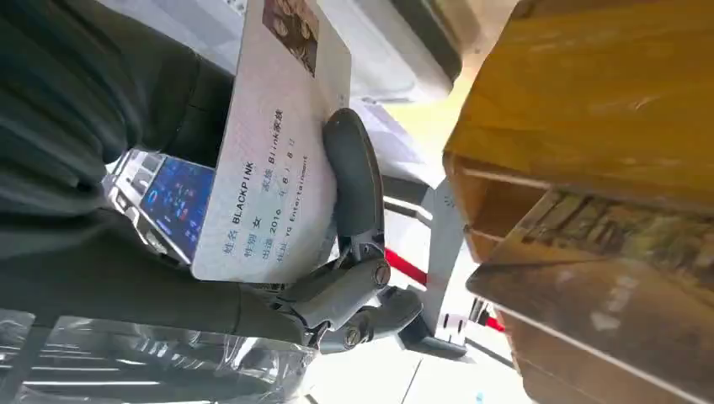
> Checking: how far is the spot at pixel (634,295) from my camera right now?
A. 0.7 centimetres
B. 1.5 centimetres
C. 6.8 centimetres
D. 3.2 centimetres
C
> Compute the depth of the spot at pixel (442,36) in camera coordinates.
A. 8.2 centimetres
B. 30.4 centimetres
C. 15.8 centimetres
C
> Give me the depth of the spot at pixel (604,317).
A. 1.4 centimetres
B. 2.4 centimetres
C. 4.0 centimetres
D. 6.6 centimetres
D
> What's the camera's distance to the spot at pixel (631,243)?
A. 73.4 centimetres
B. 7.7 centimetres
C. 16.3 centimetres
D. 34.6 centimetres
B
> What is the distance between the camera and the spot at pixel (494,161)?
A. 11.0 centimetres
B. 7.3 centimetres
A
